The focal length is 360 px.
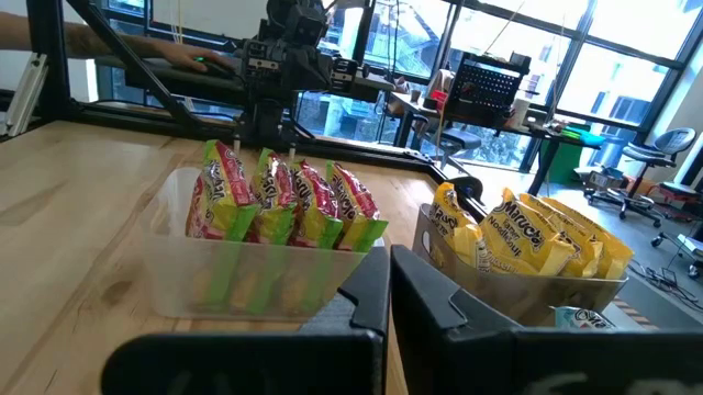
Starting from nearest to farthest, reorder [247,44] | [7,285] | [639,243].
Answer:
[7,285], [247,44], [639,243]

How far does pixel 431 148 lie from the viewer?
384.1cm

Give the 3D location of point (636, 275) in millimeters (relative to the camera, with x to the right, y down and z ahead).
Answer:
(1987, 560, 2532)

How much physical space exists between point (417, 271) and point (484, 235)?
341 millimetres

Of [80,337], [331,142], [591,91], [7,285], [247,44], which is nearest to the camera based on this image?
[80,337]

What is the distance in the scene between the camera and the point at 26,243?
1.084 feet

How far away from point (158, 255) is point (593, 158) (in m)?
5.323

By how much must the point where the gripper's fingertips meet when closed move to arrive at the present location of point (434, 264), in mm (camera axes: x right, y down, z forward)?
(64, 48, 245)

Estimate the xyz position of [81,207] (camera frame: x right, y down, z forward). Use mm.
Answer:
(-315, 11, 401)

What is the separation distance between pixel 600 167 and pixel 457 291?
538.3 centimetres

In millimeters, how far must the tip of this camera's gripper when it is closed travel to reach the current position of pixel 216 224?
203

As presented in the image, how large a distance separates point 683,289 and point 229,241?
3336 mm

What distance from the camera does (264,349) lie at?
1.38 inches

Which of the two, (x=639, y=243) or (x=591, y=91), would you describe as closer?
(x=639, y=243)

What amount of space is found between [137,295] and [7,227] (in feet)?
0.548

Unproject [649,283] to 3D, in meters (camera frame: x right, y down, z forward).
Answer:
(2.040, 0.603, 2.482)

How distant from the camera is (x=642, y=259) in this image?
282.5 centimetres

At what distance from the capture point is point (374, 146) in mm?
884

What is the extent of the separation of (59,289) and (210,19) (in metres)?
3.203

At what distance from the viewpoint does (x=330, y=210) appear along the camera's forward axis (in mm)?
294

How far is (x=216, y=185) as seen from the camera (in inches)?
11.47

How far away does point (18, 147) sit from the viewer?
498 mm

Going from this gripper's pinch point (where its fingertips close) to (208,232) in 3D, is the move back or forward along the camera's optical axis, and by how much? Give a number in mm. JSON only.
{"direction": "forward", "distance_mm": 167}

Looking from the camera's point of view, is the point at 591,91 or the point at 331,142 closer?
the point at 331,142

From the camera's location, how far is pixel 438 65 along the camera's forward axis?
3606 millimetres

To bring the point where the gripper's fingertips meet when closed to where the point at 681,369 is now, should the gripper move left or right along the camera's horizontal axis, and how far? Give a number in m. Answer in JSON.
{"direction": "right", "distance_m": 0.022}

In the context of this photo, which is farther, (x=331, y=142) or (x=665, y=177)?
(x=665, y=177)
